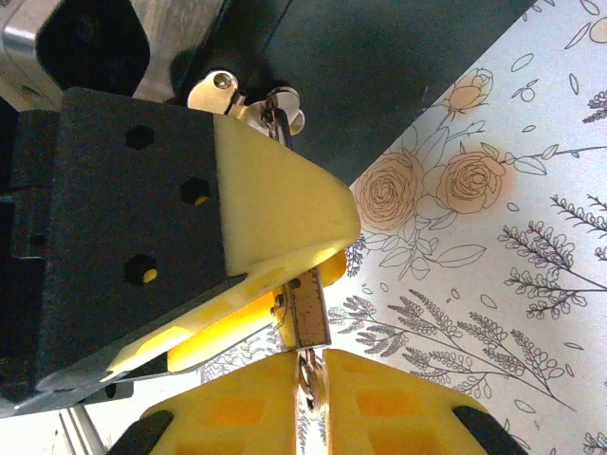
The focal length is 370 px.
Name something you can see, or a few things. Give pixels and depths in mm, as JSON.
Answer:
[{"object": "thin silvery key", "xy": [221, 92], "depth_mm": 110}, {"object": "small brass padlock", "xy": [306, 313], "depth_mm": 86}]

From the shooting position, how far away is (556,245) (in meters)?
0.127

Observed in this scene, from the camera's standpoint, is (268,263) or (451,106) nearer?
(268,263)

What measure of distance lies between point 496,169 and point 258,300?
0.350ft

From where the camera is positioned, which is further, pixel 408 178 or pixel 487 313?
pixel 408 178

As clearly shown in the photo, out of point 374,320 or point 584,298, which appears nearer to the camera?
point 584,298

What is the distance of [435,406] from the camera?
0.063 m

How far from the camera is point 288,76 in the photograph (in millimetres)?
116

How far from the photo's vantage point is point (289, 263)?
75 millimetres

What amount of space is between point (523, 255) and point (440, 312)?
4.0 centimetres

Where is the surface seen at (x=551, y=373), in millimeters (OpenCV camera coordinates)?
(82, 49, 123)

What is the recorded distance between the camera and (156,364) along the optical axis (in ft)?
0.338

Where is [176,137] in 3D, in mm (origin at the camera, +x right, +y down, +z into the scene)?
(-26, -18, 74)

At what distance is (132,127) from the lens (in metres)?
0.074

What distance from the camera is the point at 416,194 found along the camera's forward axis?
17.0 centimetres

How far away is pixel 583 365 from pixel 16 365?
0.495 ft

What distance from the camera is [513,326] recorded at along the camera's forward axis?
133 mm

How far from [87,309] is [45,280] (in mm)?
10
